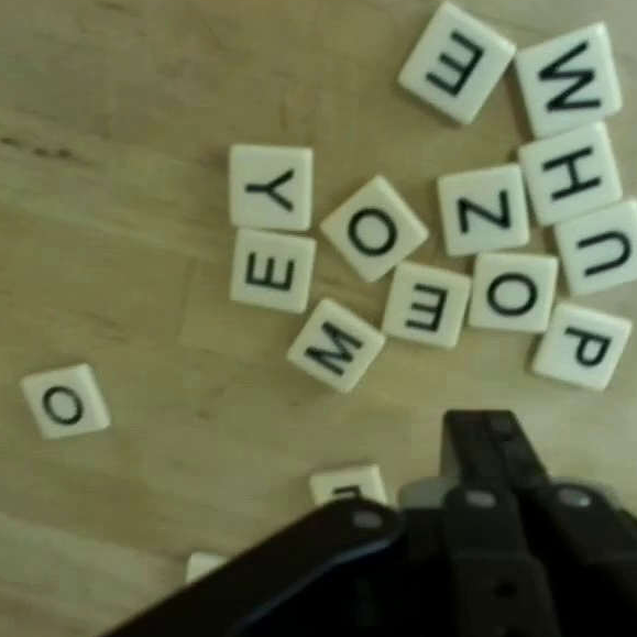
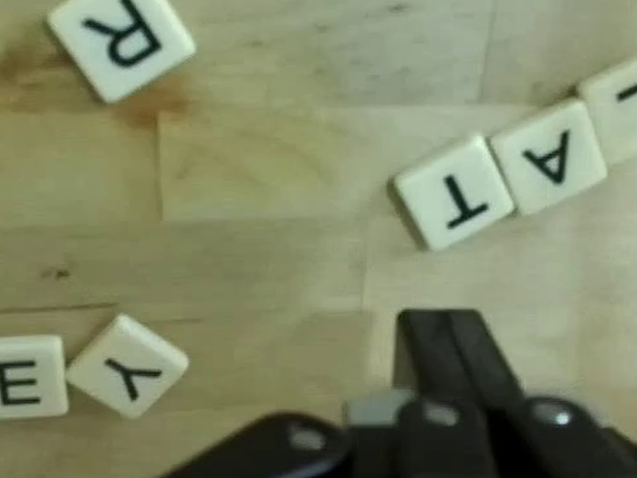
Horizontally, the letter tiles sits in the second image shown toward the left.
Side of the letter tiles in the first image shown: right.
